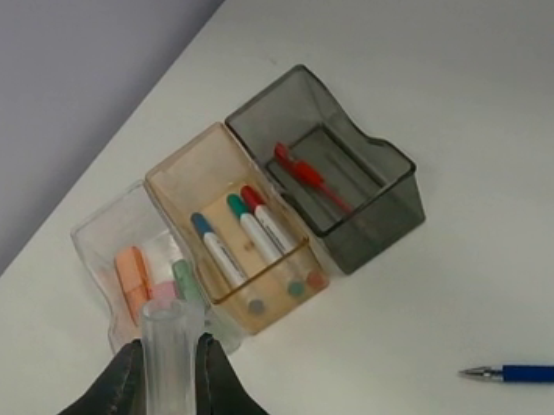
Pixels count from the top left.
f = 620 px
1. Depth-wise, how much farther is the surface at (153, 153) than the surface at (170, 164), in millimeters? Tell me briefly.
That's about 110 millimeters.
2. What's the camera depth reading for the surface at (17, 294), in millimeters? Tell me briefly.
589 millimeters, roughly.
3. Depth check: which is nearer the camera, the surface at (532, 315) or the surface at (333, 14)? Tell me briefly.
The surface at (532, 315), by the look of it.
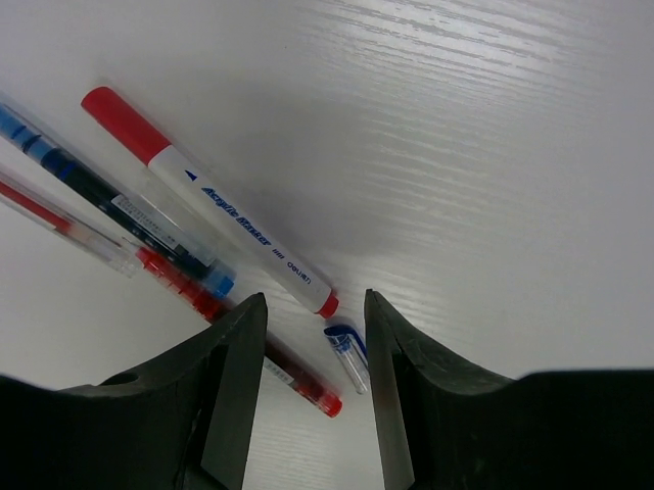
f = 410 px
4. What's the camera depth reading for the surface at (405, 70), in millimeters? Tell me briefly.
144 millimeters, roughly.
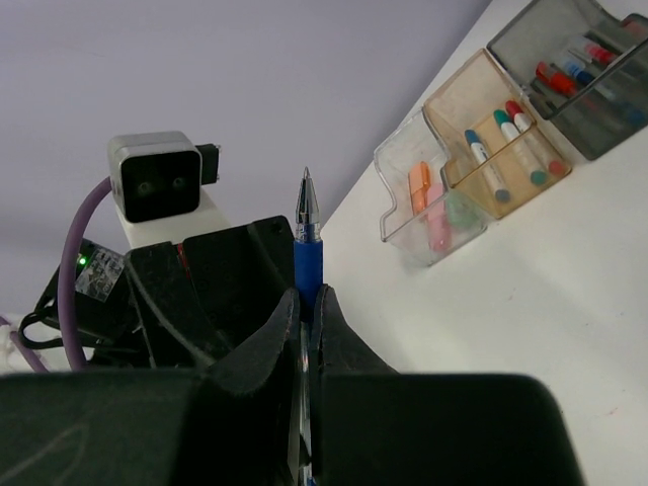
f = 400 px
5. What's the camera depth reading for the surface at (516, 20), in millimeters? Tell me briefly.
378 millimeters, roughly.
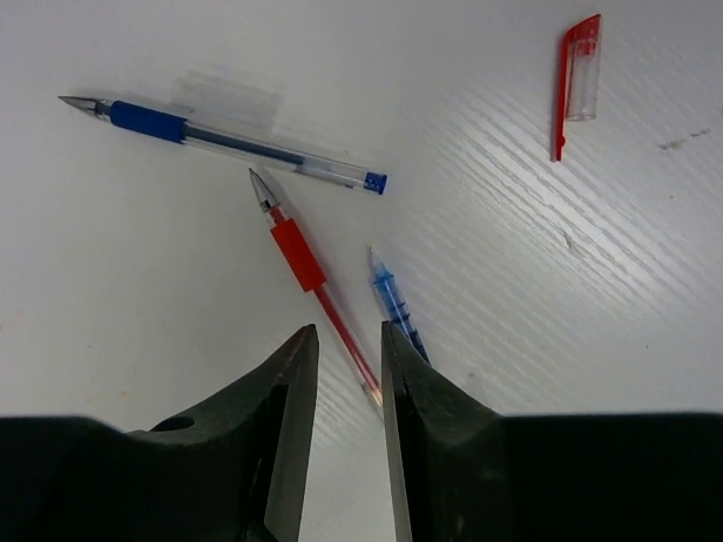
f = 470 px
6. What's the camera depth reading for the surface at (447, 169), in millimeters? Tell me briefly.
181 millimeters, roughly.
